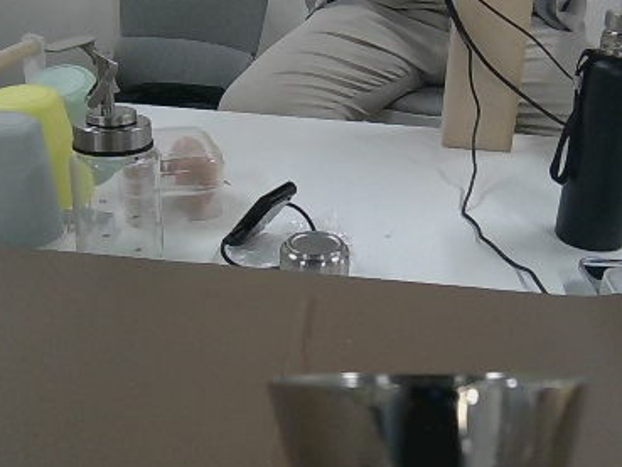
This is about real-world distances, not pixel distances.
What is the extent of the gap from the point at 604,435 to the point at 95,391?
23.0cm

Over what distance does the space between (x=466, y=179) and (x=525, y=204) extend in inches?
3.56

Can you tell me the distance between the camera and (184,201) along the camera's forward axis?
2.570 feet

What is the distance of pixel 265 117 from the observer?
3.739 feet

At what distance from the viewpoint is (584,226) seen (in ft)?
2.492

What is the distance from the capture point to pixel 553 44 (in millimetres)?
1287

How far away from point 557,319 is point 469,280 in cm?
26.5

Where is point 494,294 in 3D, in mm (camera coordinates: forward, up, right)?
(458, -36, 109)

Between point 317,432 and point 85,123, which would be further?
point 85,123

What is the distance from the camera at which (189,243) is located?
74.4 centimetres

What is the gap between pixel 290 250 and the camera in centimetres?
62.9

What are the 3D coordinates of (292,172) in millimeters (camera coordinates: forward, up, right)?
(930, 72, -22)

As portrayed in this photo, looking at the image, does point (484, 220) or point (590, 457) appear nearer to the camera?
point (590, 457)

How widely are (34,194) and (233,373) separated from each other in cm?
23.6

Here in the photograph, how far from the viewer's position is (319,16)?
1.336 m

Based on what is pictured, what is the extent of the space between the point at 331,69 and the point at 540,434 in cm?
117.2

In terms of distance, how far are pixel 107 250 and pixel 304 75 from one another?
775 millimetres

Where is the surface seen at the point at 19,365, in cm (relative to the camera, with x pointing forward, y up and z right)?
(38.0, -6.2, -13.8)

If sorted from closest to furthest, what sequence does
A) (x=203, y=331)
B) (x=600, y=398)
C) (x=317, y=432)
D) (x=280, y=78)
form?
(x=317, y=432) → (x=600, y=398) → (x=203, y=331) → (x=280, y=78)

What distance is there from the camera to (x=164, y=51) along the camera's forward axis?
84.58 inches

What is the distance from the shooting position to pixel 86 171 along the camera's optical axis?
0.520 metres

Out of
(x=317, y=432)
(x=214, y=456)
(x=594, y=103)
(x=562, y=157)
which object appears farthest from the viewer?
(x=562, y=157)

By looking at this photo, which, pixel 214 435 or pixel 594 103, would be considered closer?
pixel 214 435
